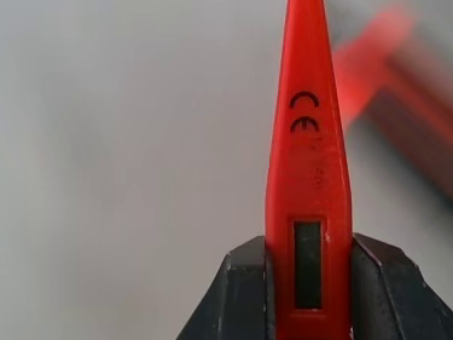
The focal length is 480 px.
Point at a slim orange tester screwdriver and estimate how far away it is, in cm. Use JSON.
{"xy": [308, 183], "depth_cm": 8.8}
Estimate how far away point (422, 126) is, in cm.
13.5
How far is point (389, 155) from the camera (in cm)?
13.6
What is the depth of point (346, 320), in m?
0.090
